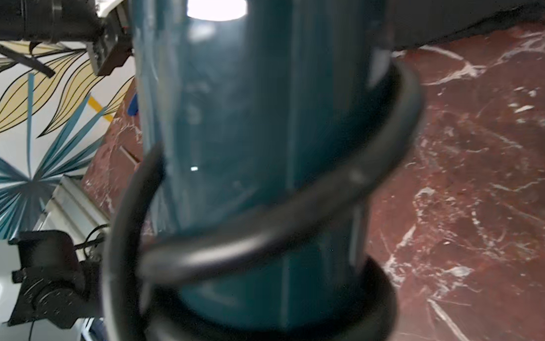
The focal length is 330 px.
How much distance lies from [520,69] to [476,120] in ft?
0.18

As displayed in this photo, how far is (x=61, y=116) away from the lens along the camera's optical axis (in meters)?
0.63

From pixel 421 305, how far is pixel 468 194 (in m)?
0.10

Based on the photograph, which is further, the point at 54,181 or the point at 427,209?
the point at 54,181

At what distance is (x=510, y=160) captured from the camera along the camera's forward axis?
28.6cm

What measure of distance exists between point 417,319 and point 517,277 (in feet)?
0.26

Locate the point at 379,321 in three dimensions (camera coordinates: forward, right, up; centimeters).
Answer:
(7.0, 2.0, -2.6)

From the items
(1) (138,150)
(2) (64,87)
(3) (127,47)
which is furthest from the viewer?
(2) (64,87)

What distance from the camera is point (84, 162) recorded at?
70.2 centimetres

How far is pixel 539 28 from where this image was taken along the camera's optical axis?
293mm

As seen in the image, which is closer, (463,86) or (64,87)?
(463,86)

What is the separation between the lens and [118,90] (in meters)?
0.70

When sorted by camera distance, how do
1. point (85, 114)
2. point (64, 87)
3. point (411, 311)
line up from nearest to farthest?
point (411, 311) → point (64, 87) → point (85, 114)

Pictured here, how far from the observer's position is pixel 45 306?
1.228 feet

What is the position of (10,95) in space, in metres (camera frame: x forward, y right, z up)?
(0.559, -0.461, 0.123)

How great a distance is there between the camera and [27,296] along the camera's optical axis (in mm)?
359

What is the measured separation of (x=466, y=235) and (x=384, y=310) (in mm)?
262

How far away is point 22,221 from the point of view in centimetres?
65.8

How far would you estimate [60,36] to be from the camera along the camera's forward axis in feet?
0.84

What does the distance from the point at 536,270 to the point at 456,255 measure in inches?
2.03

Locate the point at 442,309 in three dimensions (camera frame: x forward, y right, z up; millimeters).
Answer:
(292, 136, -100)

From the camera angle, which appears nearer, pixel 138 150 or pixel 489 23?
pixel 489 23
